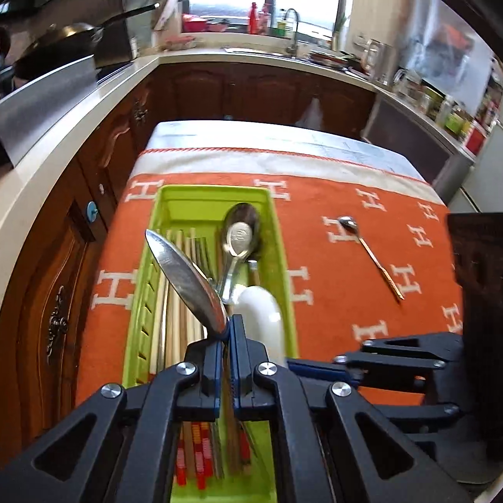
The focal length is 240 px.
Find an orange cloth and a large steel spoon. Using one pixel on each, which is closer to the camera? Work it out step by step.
Orange cloth: at (344, 304), depth ≈ 22.1 cm
Large steel spoon: at (190, 283), depth ≈ 10.7 cm
Depths: 10.7 < 22.1
Closer: large steel spoon
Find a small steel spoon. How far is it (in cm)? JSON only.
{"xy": [349, 224], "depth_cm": 28.0}
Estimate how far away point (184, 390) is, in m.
0.074
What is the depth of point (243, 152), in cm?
36.9
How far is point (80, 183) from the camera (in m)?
0.327
